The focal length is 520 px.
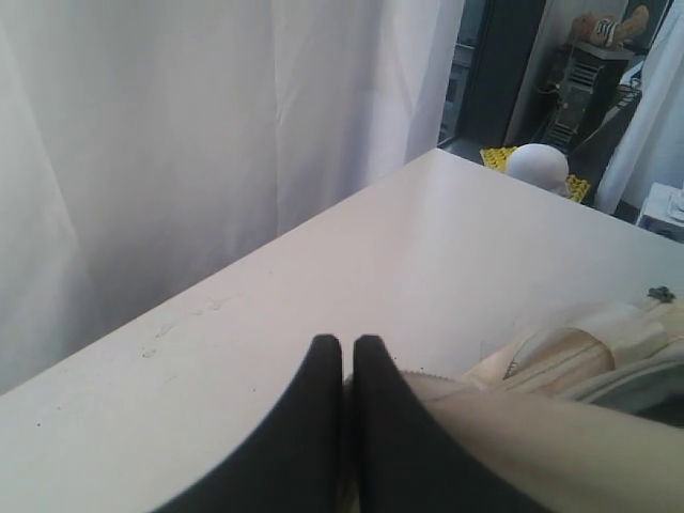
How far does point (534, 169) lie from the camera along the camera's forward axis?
185.1 cm

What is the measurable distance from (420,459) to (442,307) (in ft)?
1.443

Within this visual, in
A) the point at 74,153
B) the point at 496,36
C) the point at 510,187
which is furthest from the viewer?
the point at 496,36

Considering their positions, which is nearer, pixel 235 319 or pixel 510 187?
pixel 235 319

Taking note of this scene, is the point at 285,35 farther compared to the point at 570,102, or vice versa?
the point at 570,102

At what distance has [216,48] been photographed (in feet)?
1.574

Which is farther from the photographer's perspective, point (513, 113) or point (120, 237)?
point (513, 113)

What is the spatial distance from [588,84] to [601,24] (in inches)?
11.58

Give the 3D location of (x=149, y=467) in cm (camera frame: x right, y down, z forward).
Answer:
(-12.5, 15.3, 34.5)

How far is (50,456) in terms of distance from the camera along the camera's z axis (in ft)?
1.137

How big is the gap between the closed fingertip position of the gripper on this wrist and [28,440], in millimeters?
334

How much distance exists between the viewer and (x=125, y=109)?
1.430ft

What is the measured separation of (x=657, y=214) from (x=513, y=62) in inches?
37.92

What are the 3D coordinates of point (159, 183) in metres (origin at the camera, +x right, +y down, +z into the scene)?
(-0.169, -0.046, 0.493)

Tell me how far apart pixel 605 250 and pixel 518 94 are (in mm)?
2219

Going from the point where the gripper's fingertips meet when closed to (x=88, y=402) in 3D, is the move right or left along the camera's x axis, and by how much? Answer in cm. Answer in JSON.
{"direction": "left", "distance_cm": 18.5}

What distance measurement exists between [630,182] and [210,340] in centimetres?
266.4

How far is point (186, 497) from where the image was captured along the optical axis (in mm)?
61

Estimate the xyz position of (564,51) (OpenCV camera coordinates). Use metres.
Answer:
(1.152, -0.930, 2.733)

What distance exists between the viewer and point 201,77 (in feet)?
1.575

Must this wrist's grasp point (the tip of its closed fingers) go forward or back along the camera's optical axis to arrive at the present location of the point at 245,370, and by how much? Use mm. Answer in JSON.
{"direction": "forward", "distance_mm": 298}

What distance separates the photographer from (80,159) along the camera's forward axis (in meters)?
0.425

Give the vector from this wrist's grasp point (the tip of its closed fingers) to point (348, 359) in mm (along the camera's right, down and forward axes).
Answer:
(0, -7, -18)

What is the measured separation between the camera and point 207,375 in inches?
16.18

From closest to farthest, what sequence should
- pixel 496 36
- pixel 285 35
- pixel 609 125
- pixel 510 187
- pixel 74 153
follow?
pixel 74 153 → pixel 285 35 → pixel 510 187 → pixel 496 36 → pixel 609 125

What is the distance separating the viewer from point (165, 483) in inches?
13.26

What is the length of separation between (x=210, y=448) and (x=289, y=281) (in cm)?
18.8
